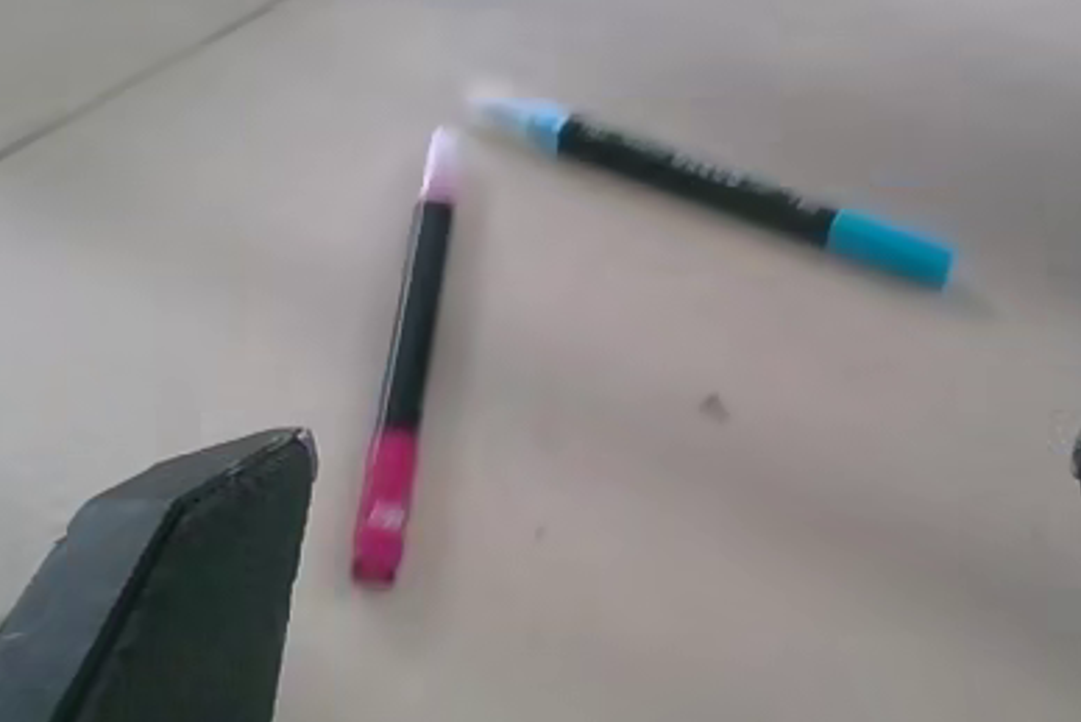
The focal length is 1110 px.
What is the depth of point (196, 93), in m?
0.293
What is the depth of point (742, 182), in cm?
27.2
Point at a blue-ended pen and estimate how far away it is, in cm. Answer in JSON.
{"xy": [859, 235], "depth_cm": 26.1}
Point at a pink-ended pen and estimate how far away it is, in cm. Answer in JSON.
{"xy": [388, 486], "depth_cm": 20.2}
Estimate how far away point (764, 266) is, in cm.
25.9
